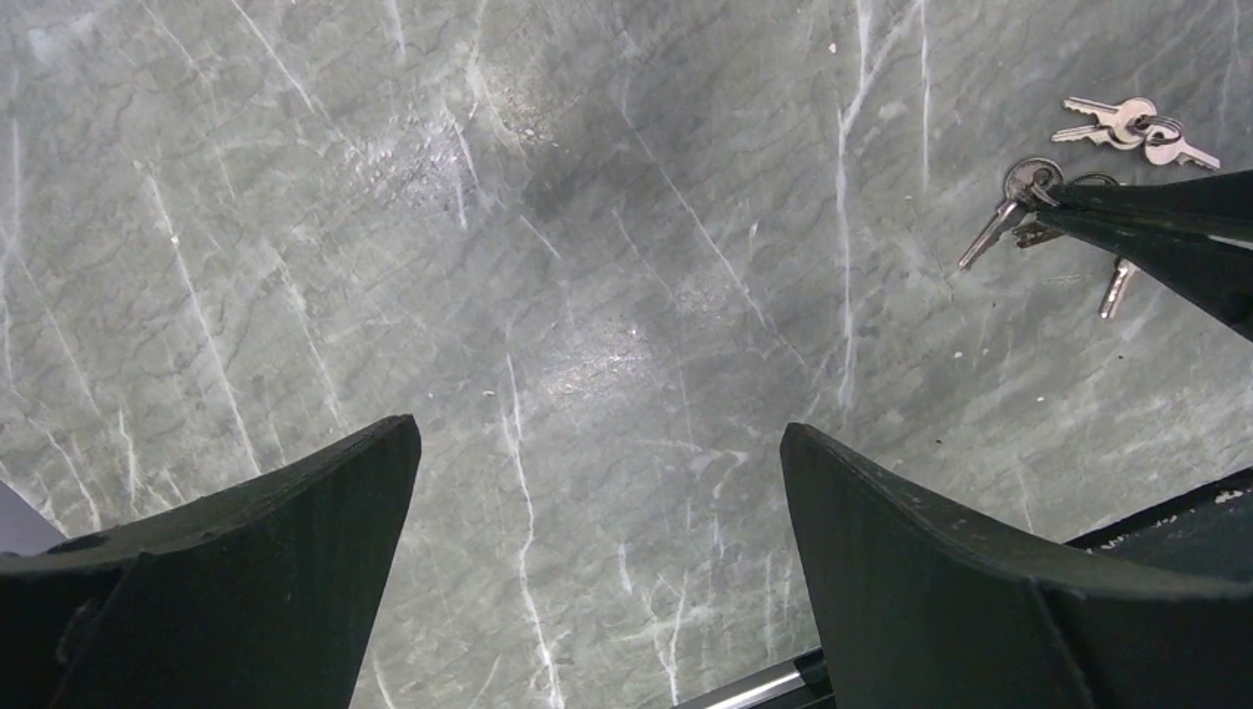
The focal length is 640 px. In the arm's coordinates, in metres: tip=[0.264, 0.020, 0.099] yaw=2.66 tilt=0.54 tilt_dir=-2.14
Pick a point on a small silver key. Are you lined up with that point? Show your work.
Small silver key: pixel (1038, 173)
Going straight down, the gripper lands at: (598, 318)
Error right in the image ~ 0.156 m
Error up in the image ~ 0.053 m
Image right, in the arm's axes = (cos(yaw), sin(yaw)) = (cos(2.66), sin(2.66)) = (-0.886, 0.463)
Image up, in the arm's axes = (-sin(yaw), cos(yaw)) = (-0.463, -0.886)
Move = error right * image right + error up * image up = 0.156 * (-0.886, 0.463) + 0.053 * (-0.463, -0.886) = (-0.163, 0.025) m
New position = tip + move = (0.264, 0.020) + (-0.163, 0.025) = (0.101, 0.045) m
Length of the move = sqrt((-0.163)**2 + 0.025**2) = 0.165 m
Lined up (within 0.02 m)? 0.165 >= 0.02, so no
